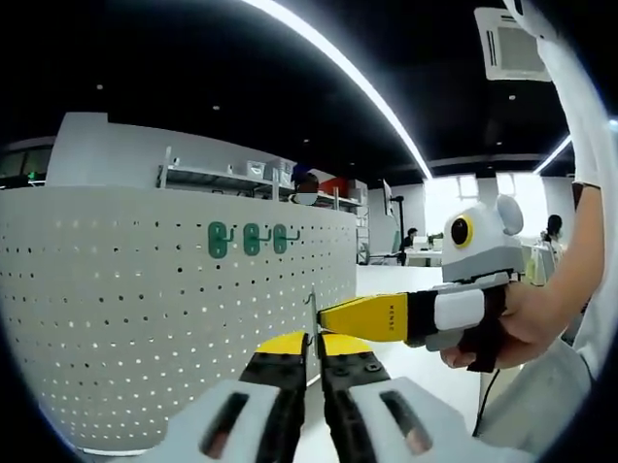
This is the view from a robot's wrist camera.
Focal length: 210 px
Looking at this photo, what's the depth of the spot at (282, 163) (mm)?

2893 millimeters

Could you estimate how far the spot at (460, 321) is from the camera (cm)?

8.0 centimeters

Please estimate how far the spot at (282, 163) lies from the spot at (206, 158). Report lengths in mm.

1131 millimeters

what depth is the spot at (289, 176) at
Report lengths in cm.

317.4 centimeters

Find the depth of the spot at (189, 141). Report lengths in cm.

234.6 centimeters

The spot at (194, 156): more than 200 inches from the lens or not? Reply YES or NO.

NO

